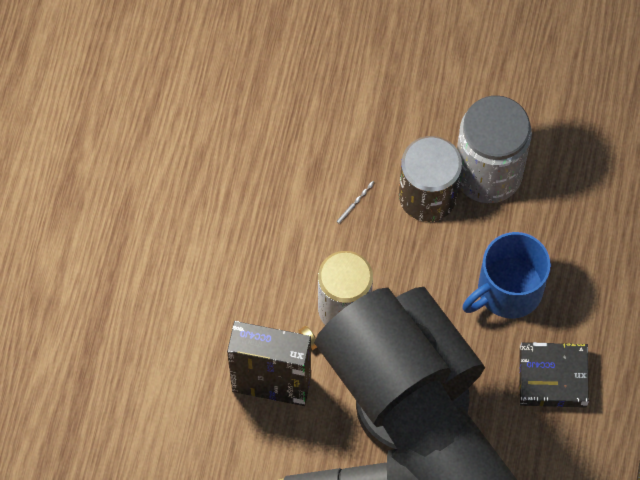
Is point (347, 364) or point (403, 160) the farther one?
point (403, 160)

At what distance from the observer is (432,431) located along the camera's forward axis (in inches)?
93.97

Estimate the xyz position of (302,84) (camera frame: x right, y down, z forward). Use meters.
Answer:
(-0.023, -0.202, 2.850)

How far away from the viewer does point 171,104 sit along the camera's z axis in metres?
2.84

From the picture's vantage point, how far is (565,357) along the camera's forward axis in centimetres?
268.9

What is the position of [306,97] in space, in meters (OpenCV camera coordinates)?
(-0.017, -0.184, 2.843)

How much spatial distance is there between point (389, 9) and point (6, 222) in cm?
57.3

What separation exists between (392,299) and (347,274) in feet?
0.72

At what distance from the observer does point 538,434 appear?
2.68 meters

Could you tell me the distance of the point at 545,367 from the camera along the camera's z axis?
268.5 centimetres

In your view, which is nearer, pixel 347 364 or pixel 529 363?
pixel 347 364

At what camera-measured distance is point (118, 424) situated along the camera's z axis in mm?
2686

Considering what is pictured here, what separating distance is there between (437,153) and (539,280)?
0.21 meters

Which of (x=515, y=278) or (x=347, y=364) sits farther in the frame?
(x=515, y=278)

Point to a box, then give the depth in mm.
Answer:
(554, 374), 2682 mm

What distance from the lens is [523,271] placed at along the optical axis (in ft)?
9.03

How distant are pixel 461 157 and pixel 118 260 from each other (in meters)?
0.45

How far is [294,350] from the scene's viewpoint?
2549mm
